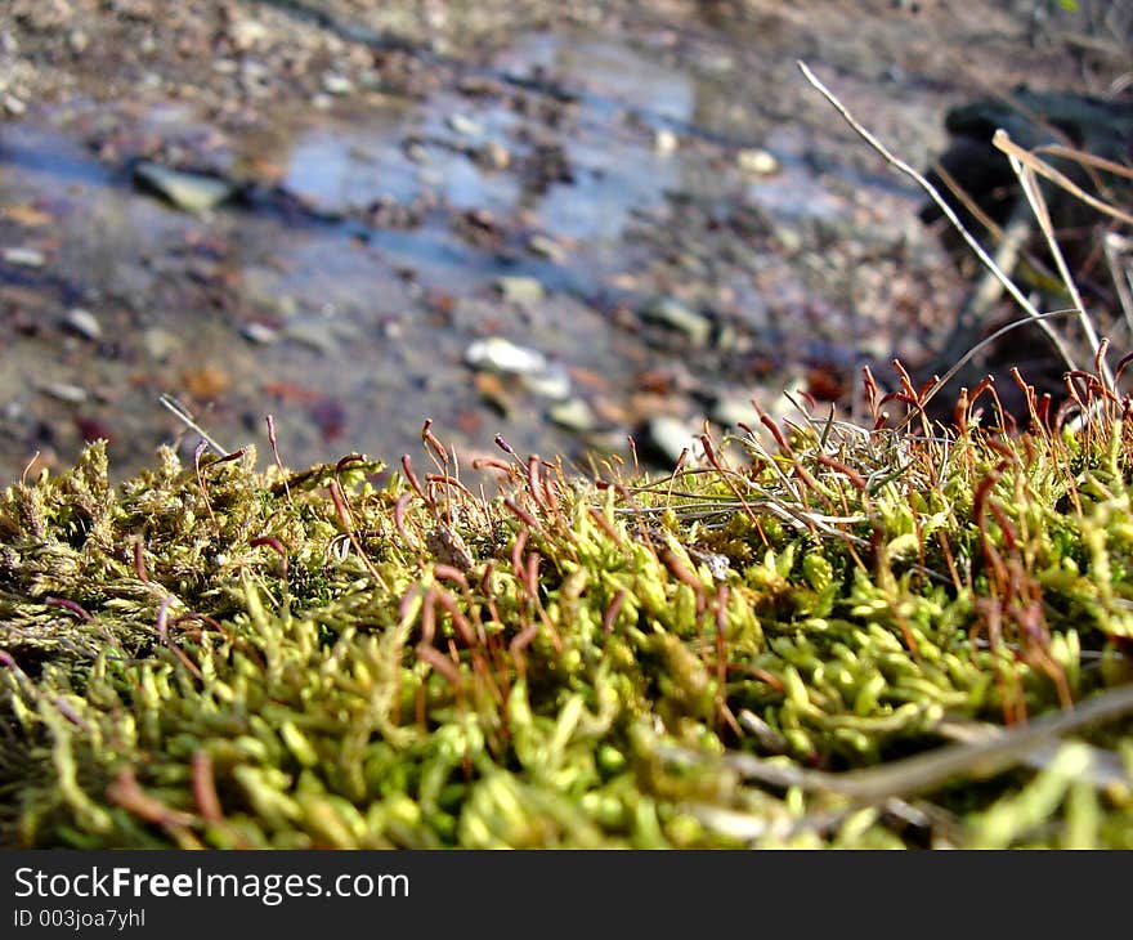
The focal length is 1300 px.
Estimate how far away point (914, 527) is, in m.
1.095
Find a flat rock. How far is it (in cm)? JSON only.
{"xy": [184, 187], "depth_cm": 237.8}
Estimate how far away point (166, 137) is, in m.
2.499
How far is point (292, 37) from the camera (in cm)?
302.6
